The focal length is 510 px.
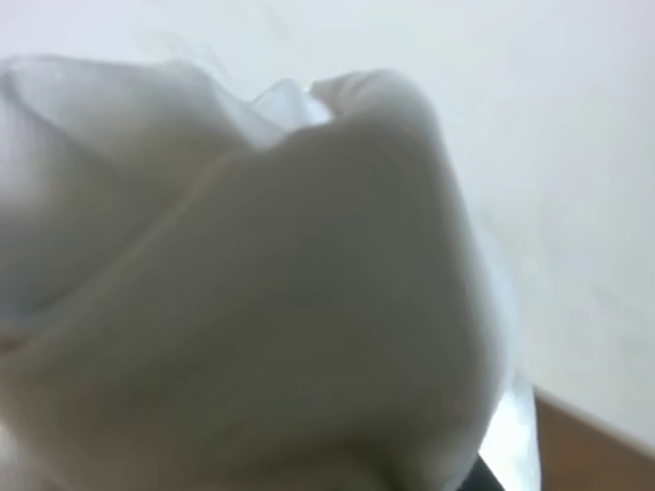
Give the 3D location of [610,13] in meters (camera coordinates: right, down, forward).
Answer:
(0.162, -0.134, 0.278)

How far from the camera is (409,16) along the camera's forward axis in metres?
0.307

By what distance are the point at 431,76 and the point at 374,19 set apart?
51 millimetres

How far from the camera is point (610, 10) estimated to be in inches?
10.91

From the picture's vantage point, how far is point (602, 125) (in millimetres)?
320

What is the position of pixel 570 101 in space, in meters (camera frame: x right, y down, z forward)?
(0.157, -0.093, 0.315)

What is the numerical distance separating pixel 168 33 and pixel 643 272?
394 mm

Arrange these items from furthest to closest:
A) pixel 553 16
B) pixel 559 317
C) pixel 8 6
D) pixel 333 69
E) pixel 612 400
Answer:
pixel 612 400 → pixel 559 317 → pixel 8 6 → pixel 333 69 → pixel 553 16

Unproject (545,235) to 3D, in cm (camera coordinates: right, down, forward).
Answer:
(17.0, -0.8, 38.0)

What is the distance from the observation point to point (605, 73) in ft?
0.983

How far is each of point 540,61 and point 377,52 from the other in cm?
10.2

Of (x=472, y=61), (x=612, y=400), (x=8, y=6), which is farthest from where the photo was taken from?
(x=612, y=400)

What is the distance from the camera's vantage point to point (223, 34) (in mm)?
342

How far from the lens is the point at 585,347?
0.444m

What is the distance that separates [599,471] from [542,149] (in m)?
0.359

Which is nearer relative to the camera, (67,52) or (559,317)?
(67,52)

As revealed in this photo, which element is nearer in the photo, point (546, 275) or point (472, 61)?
point (472, 61)

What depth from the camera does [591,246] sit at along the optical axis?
1.234ft

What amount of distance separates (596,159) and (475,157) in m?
0.083

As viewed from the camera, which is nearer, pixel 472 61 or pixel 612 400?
pixel 472 61

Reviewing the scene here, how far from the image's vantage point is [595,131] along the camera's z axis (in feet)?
1.059

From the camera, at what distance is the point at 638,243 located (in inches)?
14.41

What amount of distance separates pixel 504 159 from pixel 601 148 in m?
0.064
